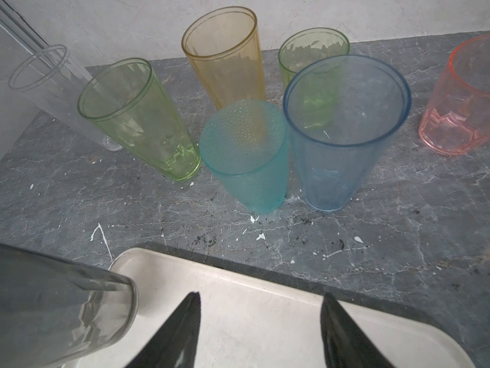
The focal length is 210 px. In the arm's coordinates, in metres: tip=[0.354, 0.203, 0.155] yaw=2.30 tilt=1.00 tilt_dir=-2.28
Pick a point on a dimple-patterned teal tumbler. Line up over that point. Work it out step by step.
Dimple-patterned teal tumbler: at (243, 141)
Spot straight below the gripper: (284, 305)
Error right in the image ≈ -0.018 m
Error up in the image ≈ 0.117 m
Image right, in the arm's axes = (cos(yaw), sin(yaw)) = (cos(2.30), sin(2.30)) = (-0.666, 0.746)
Image up, in the arm's axes = (-sin(yaw), cos(yaw)) = (-0.746, -0.666)
Move = error right · image right + error up · image up = -0.018 · (-0.666, 0.746) + 0.117 · (-0.746, -0.666) = (-0.075, -0.091) m
Target = tip + move = (0.354, 0.203) + (-0.075, -0.091) = (0.279, 0.112) m
Distance to move = √((-0.075)² + (-0.091)²) = 0.118 m
Lined up to begin with (within 0.02 m)? 0.118 ≥ 0.02, so no
